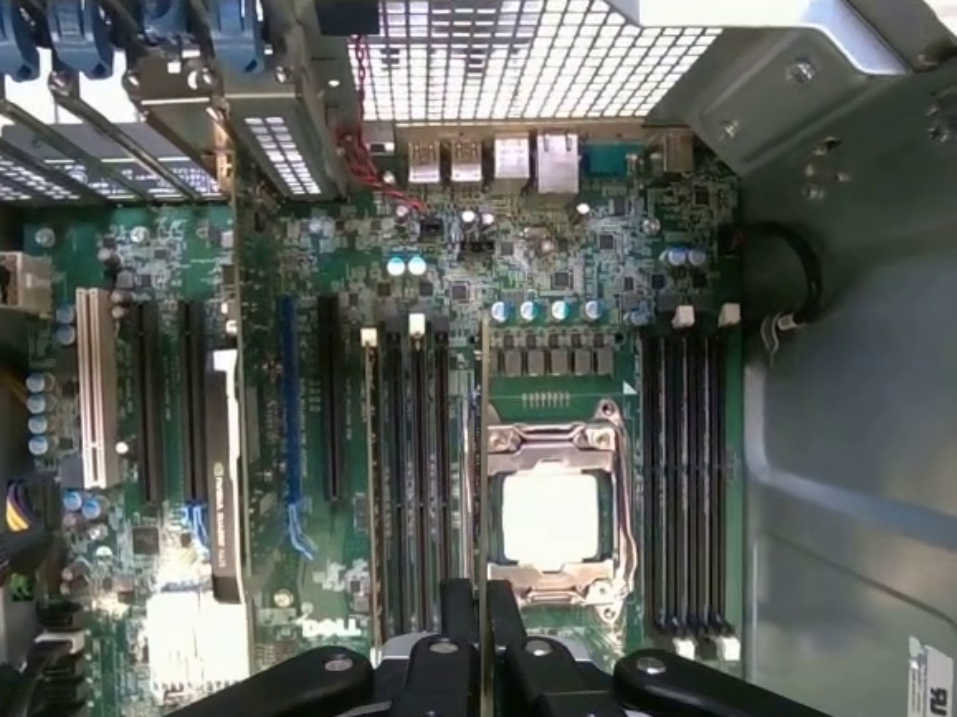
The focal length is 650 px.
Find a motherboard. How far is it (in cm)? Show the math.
Location: (308, 413)
Edge pixels: (55, 478), (740, 400)
Span in pixels = √((740 - 55)² + (478 - 400)²) = 689 px
True span ≈ 31.1 cm
Depth = focal length × true span / span in pixels = 650 × 31.1 / 689 = 29.3 cm
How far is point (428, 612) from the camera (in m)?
0.294
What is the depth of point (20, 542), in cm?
23.0
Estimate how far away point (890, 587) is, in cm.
20.8
